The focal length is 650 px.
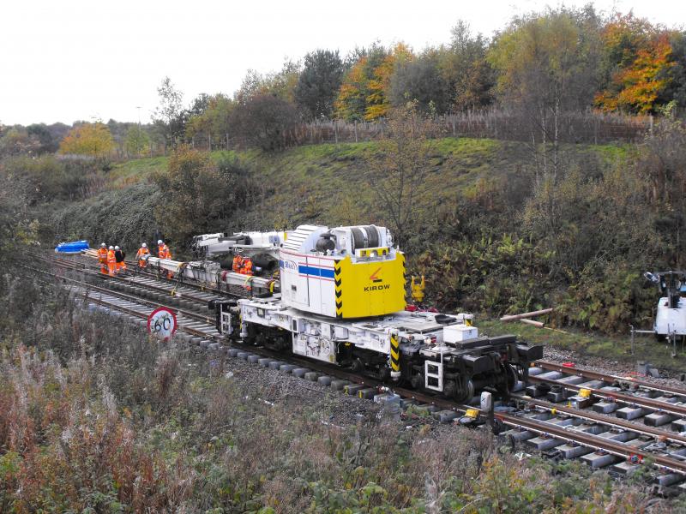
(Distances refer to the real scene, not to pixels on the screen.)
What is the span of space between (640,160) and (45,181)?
4438cm

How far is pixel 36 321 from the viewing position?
13609 millimetres

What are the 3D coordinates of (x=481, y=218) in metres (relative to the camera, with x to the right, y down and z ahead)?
(4.69, -1.32, 22.03)

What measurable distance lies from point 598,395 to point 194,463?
761cm

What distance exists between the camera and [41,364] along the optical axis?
1016 centimetres

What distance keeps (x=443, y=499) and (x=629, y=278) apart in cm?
1188

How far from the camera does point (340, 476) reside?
264 inches

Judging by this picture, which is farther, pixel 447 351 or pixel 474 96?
pixel 474 96

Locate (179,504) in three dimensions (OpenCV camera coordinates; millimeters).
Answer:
(-1439, 2180, 5730)

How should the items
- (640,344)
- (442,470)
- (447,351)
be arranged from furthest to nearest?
1. (640,344)
2. (447,351)
3. (442,470)

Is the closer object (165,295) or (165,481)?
(165,481)

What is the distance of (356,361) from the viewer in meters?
13.0

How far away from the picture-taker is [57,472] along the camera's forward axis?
6.07 metres

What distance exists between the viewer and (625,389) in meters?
11.6

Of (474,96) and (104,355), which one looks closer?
(104,355)

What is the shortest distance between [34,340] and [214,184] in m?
21.1

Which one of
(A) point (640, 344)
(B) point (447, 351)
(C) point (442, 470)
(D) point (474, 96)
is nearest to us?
(C) point (442, 470)

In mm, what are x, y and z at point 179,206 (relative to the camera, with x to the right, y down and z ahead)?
(-8009, -2502, 31891)

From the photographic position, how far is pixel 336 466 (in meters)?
6.84

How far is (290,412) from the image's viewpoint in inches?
372

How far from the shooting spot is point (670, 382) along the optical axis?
12.2m

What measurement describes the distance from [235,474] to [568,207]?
49.3ft

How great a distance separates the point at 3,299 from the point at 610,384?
13.1m
